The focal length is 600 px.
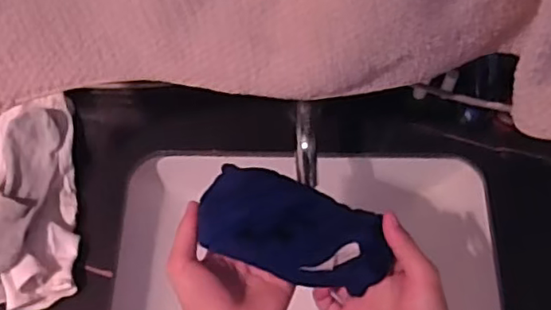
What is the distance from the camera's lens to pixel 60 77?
52.2 centimetres

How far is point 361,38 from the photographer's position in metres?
0.412

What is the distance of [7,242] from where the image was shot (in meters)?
0.611

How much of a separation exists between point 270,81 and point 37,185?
336 mm

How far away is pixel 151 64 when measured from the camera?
1.661 feet

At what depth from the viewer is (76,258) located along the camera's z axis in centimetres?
66.1

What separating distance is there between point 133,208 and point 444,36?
452 millimetres

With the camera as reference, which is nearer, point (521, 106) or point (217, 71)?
point (521, 106)

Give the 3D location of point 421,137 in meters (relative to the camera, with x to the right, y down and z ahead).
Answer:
(0.185, -0.022, 0.752)

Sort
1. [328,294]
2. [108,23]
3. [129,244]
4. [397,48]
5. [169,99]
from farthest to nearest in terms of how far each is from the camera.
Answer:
[169,99], [129,244], [328,294], [108,23], [397,48]

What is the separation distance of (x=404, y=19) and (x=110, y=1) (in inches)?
8.39

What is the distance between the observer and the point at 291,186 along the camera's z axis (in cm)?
49.6

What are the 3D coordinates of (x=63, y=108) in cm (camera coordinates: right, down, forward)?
(-24.7, -5.4, 71.1)

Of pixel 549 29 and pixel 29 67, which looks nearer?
pixel 549 29

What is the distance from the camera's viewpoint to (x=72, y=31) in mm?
478

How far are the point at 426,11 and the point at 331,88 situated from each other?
108 millimetres

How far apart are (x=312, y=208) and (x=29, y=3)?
264 mm

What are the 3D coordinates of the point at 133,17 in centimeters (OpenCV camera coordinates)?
(-10.6, -10.3, 45.3)

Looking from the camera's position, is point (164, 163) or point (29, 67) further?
point (164, 163)

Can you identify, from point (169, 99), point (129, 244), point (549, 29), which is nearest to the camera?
point (549, 29)

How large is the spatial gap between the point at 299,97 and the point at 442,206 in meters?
0.385

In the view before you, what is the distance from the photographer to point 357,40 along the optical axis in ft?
1.358

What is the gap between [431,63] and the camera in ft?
1.493
